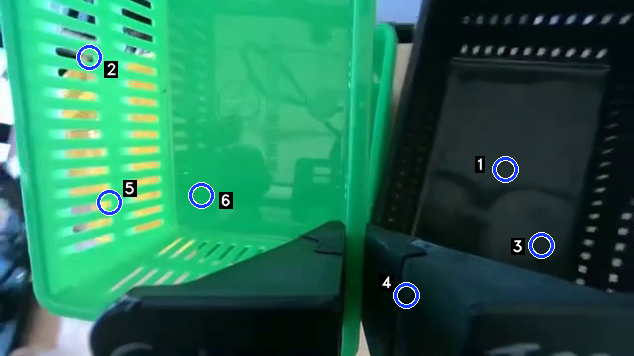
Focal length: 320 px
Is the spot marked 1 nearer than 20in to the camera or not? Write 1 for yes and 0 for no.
1
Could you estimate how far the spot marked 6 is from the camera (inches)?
~8.1in
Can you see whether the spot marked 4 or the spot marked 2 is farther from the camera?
the spot marked 2
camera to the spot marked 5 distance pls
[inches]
~6.7in
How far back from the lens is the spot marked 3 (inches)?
~7.3in
